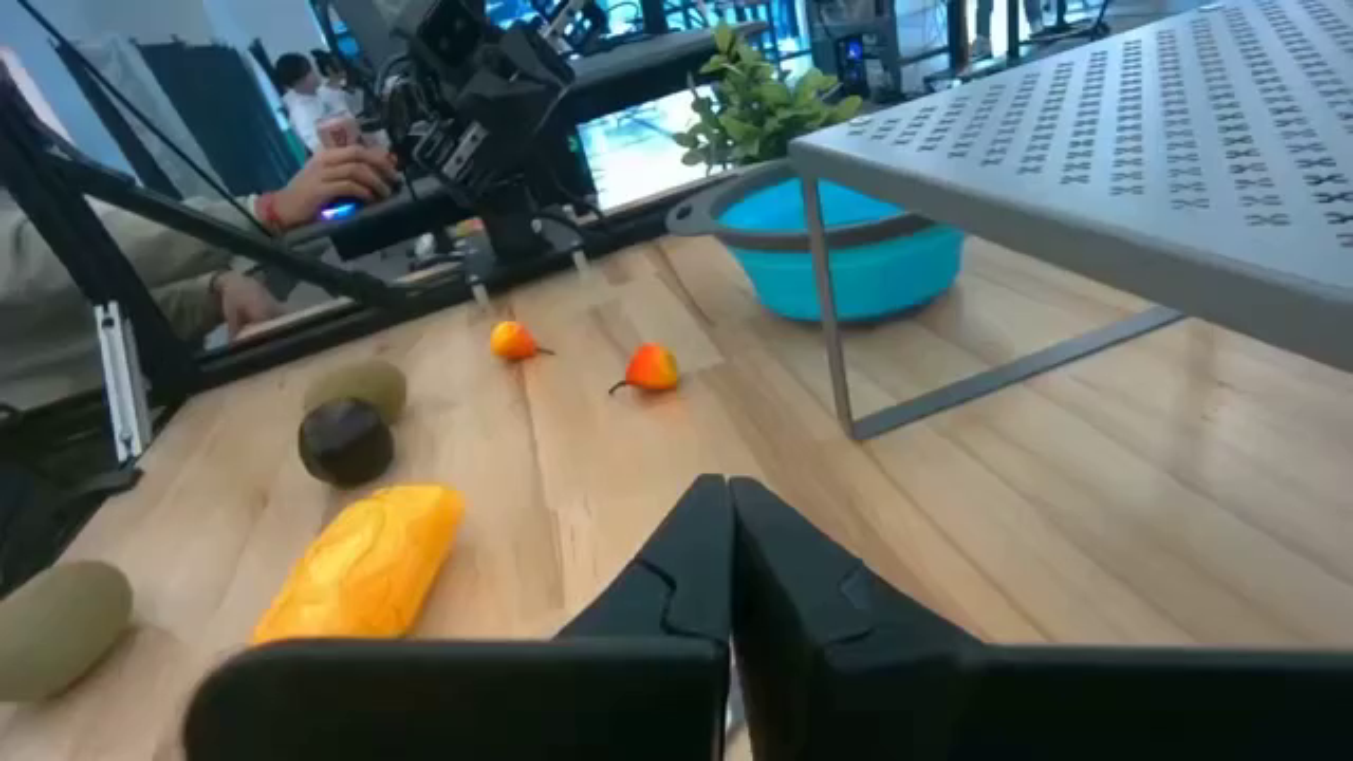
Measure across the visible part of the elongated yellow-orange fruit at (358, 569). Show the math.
Real size ~ 5.6 cm
Endpoints: (313, 541), (420, 609)
Size in the image = sqrt((420 - 313)**2 + (609 - 541)**2) = 127 px
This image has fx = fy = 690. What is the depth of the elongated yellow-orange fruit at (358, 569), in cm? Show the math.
Depth = focal length * real size / size in the image = 690 * 5.6 / 127 = 30.4 cm
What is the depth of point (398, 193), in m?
1.02
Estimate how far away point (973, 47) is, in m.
4.12
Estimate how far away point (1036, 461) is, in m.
0.31
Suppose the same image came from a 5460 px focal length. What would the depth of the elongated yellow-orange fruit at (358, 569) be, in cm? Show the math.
Depth = focal length * real size / size in the image = 5460 * 5.6 / 127 = 240.8 cm
